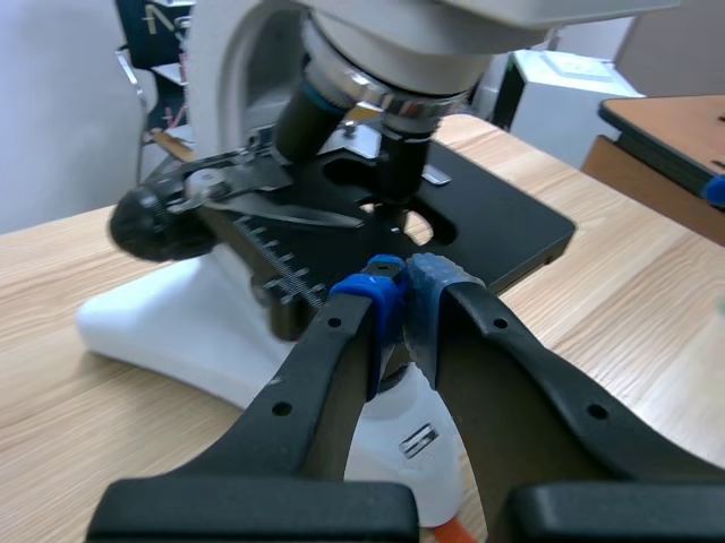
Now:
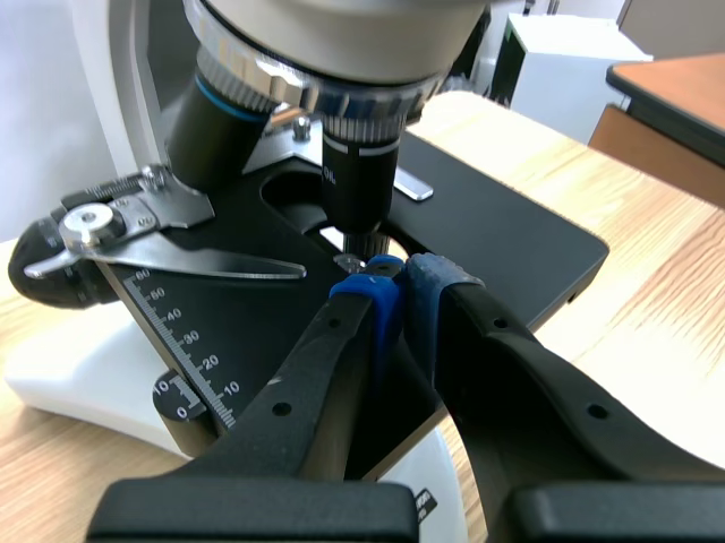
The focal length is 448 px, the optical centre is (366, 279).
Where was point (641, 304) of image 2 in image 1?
[616, 305]
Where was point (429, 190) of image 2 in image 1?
[448, 178]
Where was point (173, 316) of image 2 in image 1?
[273, 243]
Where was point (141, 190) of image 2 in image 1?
[237, 164]
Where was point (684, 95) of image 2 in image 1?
[667, 131]
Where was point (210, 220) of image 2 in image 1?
[289, 186]
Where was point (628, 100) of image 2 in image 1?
[617, 132]
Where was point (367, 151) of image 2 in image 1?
[411, 139]
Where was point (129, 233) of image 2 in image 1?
[234, 191]
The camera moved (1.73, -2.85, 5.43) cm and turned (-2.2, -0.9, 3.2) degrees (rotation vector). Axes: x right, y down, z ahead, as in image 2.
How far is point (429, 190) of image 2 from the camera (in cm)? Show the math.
In image 1: (448, 178)
Lens distortion: small
With the camera's turn undone = (448, 178) rotated by (2.2, 0.9, -3.2) degrees = (450, 155)
Disparity in y = 155 − 190 = -35 px
Pixels from centre = 155 − 279 = -124 px
Depth = (focal length × move down − pixels from centre × move ahead) / disparity = (448 × (-2.85) − (-124) × 5.43) / (-35) = (-1276.8 − (-673.32)) / (-35) = -603.48 / (-35) = 17.2 cm
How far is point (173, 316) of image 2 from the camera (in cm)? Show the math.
In image 1: (273, 243)
Lens distortion: small
With the camera's turn undone = (273, 243) rotated by (2.2, 0.9, -3.2) degrees = (278, 231)
Disparity in x = 278 − 173 = 105 px
Pixels from centre = 278 − 366 = -88 px
Depth = (focal length × move right − pixels from centre × move ahead) / disparity = (448 × 1.73 − (-88) × 5.43) / 105 = (775.04 − (-477.84)) / 105 = 1252.88 / 105 = 11.9 cm
